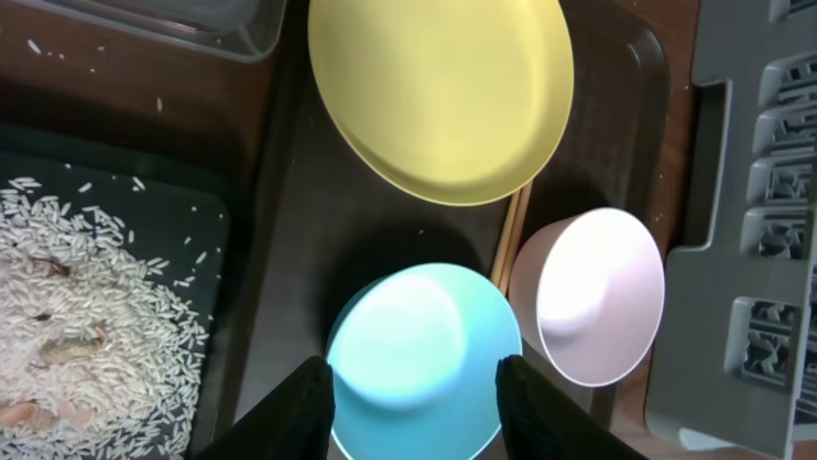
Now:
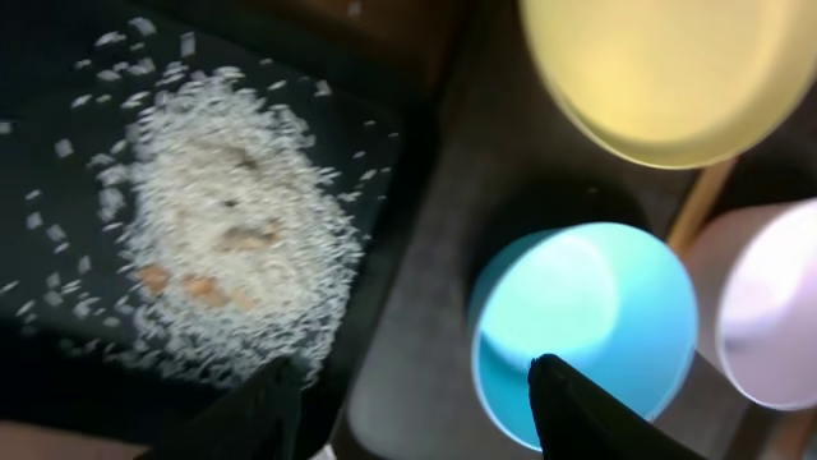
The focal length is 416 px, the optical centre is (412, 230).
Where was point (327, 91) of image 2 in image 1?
[140, 186]
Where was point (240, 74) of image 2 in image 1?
[36, 184]
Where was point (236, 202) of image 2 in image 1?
[50, 314]
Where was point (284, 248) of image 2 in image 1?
[116, 349]
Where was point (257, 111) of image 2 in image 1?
[62, 217]
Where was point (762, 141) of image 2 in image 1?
[552, 168]
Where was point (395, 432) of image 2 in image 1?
out of view
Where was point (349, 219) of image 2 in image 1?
[186, 304]
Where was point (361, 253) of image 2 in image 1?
[206, 335]
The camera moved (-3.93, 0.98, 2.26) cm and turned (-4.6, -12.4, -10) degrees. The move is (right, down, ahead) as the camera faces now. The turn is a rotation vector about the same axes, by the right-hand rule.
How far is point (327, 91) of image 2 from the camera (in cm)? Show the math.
Same point in image 1: (140, 186)
Lens distortion: small
With the camera's turn undone = (140, 186) rotated by (4.6, 12.4, 10) degrees = (264, 123)
Shift in x = 264 − 327 = -63 px
Pixels from centre = 264 − 412 = -148 px
Depth = (focal length × move right − pixels from centre × move ahead) / shift = (416 × (-3.93) − (-148) × 2.26) / (-63) = (-1634.88 − (-334.48)) / (-63) = -1300.4 / (-63) = 20.6 cm
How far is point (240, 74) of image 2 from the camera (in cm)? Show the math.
Same point in image 1: (36, 184)
Lens distortion: small
With the camera's turn undone = (36, 184) rotated by (4.6, 12.4, 10) degrees = (184, 110)
Shift in x = 184 − 240 = -56 px
Pixels from centre = 184 − 412 = -228 px
Depth = (focal length × move right − pixels from centre × move ahead) / shift = (416 × (-3.93) − (-228) × 2.26) / (-56) = (-1634.88 − (-515.28)) / (-56) = -1119.6 / (-56) = 20.0 cm
